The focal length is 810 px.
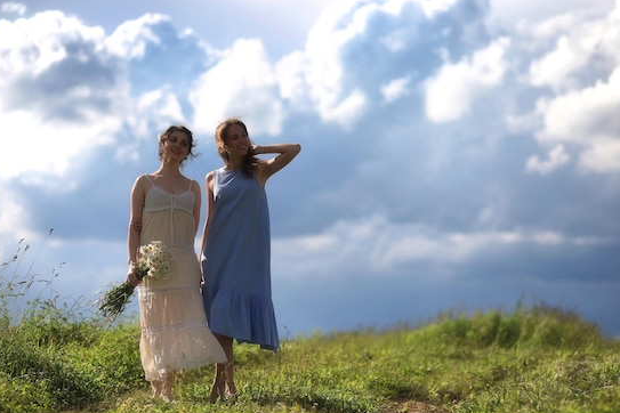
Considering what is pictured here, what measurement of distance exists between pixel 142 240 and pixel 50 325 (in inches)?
178

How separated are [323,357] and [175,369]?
4.82m

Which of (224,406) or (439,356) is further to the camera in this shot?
(439,356)

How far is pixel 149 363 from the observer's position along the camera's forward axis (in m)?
8.24

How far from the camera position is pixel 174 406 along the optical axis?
7.19 metres

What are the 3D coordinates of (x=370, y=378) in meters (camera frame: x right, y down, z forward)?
(0.78, 2.21, 10.44)

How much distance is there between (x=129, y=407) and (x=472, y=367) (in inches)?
250

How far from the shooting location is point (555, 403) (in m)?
6.75

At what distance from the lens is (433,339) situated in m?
16.0

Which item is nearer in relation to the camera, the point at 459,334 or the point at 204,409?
the point at 204,409

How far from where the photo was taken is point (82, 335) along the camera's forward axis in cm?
1201

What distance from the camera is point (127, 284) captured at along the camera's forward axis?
8.23 m

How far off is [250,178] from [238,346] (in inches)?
210

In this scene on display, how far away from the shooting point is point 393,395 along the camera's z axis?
408 inches

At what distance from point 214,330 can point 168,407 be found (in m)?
1.14

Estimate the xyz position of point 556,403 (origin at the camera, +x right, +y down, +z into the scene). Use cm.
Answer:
(205, 164, 675)

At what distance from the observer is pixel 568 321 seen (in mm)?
17054

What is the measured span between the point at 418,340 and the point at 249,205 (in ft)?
28.1

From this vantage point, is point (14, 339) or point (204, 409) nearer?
point (204, 409)

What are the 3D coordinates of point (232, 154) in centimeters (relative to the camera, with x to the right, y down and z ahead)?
(-81, -54, 845)

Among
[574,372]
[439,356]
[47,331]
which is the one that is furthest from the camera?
[439,356]

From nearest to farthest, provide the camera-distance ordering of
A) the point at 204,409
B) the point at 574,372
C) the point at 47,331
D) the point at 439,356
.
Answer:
the point at 204,409
the point at 574,372
the point at 47,331
the point at 439,356

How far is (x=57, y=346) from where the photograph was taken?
1153 cm
